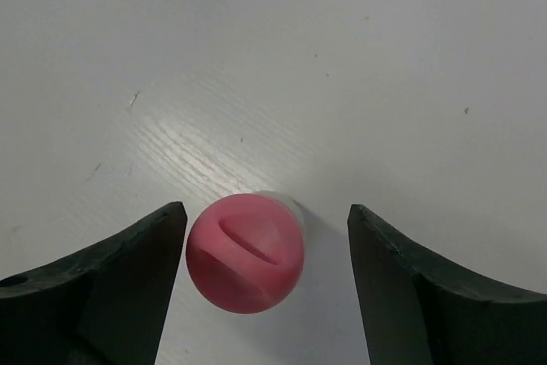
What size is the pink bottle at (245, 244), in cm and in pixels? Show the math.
Real span ~ 3.9 cm
Endpoints: (245, 194), (245, 312)
Span in pixels = 312 - 194 = 118 px
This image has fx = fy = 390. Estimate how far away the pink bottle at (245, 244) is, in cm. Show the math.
Distance = focal length * real span / span in pixels = 390 * 3.9 / 118 = 12.9 cm
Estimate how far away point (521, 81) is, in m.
0.260
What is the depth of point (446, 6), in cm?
26.7
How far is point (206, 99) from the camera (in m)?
0.264
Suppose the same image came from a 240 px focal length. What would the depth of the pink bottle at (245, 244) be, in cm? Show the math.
Distance = focal length * real span / span in pixels = 240 * 3.9 / 118 = 7.9 cm
